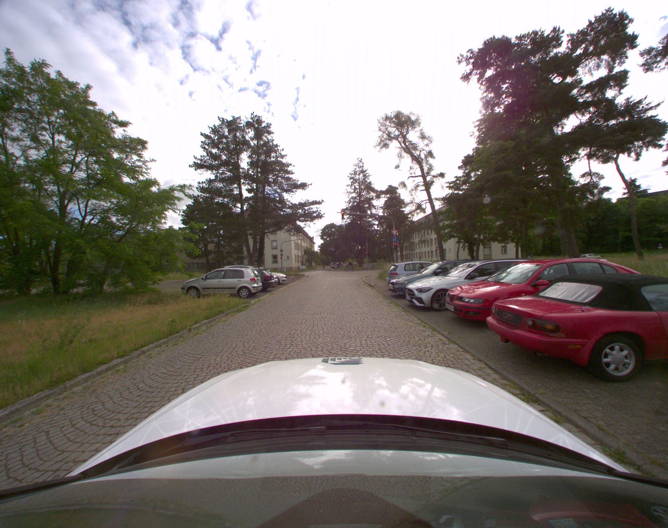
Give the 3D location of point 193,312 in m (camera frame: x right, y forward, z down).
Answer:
(-4.57, 7.90, 1.57)

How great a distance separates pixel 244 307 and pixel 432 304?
22.5 ft

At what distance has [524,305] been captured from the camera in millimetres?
3679

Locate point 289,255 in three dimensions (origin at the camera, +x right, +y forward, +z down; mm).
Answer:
(-11985, 61111, -1665)

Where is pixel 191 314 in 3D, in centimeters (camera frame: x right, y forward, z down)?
(-459, 780, 159)

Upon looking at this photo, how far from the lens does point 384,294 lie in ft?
39.6

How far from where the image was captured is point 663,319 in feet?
10.00

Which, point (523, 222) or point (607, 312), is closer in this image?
point (607, 312)

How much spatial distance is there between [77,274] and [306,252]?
69.5 m

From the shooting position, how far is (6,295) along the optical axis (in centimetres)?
976

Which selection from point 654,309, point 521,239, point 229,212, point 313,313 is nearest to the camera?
point 654,309

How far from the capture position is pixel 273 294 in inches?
555

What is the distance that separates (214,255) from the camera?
5159cm

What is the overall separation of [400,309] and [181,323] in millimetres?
6364

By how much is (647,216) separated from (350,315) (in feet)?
353

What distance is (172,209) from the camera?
533 inches

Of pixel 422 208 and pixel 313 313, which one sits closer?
pixel 313 313

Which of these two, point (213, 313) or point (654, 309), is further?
point (213, 313)

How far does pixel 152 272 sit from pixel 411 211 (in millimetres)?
26553

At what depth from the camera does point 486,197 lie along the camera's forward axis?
12981 millimetres

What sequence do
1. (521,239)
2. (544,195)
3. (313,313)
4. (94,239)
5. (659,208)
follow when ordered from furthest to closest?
1. (659,208)
2. (521,239)
3. (544,195)
4. (94,239)
5. (313,313)

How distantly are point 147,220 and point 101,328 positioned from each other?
224 inches

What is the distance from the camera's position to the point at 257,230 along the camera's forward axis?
28.4 metres
